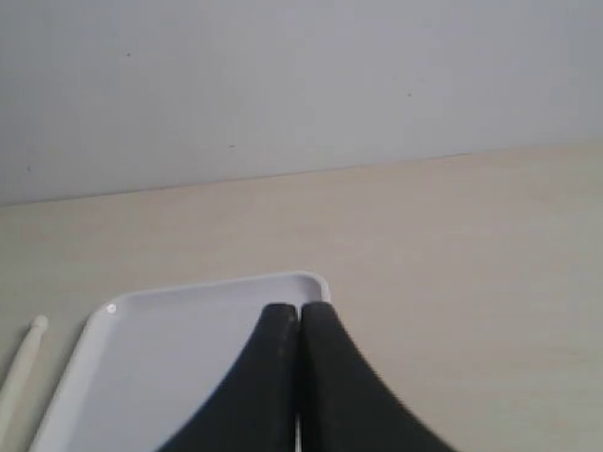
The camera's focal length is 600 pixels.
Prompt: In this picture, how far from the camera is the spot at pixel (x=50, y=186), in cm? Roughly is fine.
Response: 72 cm.

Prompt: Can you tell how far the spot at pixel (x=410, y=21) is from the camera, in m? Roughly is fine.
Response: 0.60 m.

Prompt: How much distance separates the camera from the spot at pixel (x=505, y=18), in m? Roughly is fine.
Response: 0.60 m.

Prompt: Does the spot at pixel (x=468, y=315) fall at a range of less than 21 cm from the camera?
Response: No.

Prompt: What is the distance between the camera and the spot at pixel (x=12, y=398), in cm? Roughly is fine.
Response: 43 cm.

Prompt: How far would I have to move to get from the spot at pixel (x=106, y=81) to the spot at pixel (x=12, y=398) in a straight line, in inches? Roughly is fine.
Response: 14 in.

